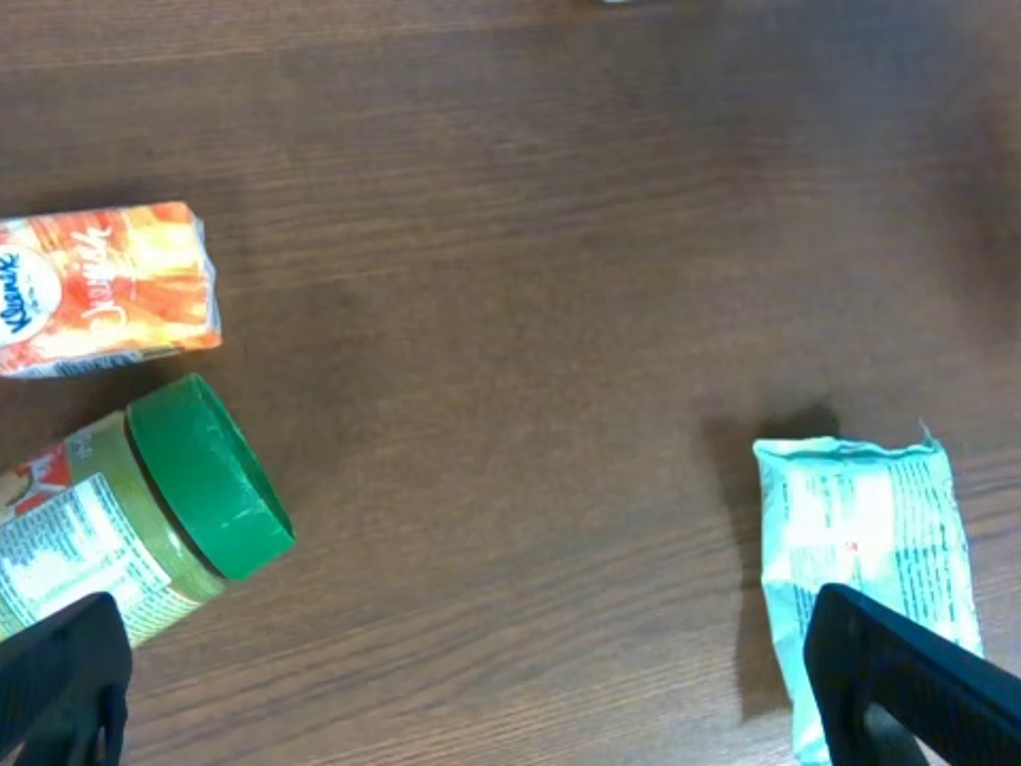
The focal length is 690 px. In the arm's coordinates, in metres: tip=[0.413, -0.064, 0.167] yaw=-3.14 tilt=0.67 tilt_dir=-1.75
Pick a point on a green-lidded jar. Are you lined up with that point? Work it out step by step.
Green-lidded jar: pixel (137, 513)
Spot straight below the gripper: (401, 561)
Offset right in the picture: about -0.077 m
Offset up in the picture: about 0.015 m
Picture right, in the arm's axes = (cos(yaw), sin(yaw)) = (cos(-3.14), sin(-3.14)) = (-1.000, -0.002)
Picture up, in the arm's axes = (-sin(yaw), cos(yaw)) = (0.002, -1.000)
Move = offset right * picture right + offset up * picture up = -0.077 * (-1.000, -0.002) + 0.015 * (0.002, -1.000) = (0.077, -0.015) m
Target = tip + move = (0.413, -0.064) + (0.077, -0.015) = (0.490, -0.079) m
Distance to move = sqrt(0.077^2 + (-0.015)^2) = 0.078 m
Lined up (within 0.02 m)? 0.078 >= 0.02, so no
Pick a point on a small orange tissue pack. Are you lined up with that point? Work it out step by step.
Small orange tissue pack: pixel (94, 277)
Spot straight below the gripper: (401, 561)
Offset right in the picture: about -0.111 m
Offset up in the picture: about 0.096 m
Picture right, in the arm's axes = (cos(yaw), sin(yaw)) = (cos(-3.14), sin(-3.14)) = (-1.000, -0.002)
Picture up, in the arm's axes = (-sin(yaw), cos(yaw)) = (0.002, -1.000)
Move = offset right * picture right + offset up * picture up = -0.111 * (-1.000, -0.002) + 0.096 * (0.002, -1.000) = (0.111, -0.096) m
Target = tip + move = (0.413, -0.064) + (0.111, -0.096) = (0.524, -0.160) m
Distance to move = sqrt(0.111^2 + (-0.096)^2) = 0.147 m
Lined up (within 0.02 m)? 0.147 >= 0.02, so no
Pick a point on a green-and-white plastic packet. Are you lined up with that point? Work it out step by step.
Green-and-white plastic packet: pixel (864, 533)
Spot straight below the gripper: (401, 561)
Offset right in the picture: about 0.175 m
Offset up in the picture: about 0.013 m
Picture right, in the arm's axes = (cos(yaw), sin(yaw)) = (cos(-3.14), sin(-3.14)) = (-1.000, -0.002)
Picture up, in the arm's axes = (-sin(yaw), cos(yaw)) = (0.002, -1.000)
Move = offset right * picture right + offset up * picture up = 0.175 * (-1.000, -0.002) + 0.013 * (0.002, -1.000) = (-0.175, -0.013) m
Target = tip + move = (0.413, -0.064) + (-0.175, -0.013) = (0.238, -0.077) m
Distance to move = sqrt((-0.175)^2 + (-0.013)^2) = 0.175 m
Lined up (within 0.02 m)? 0.175 >= 0.02, so no
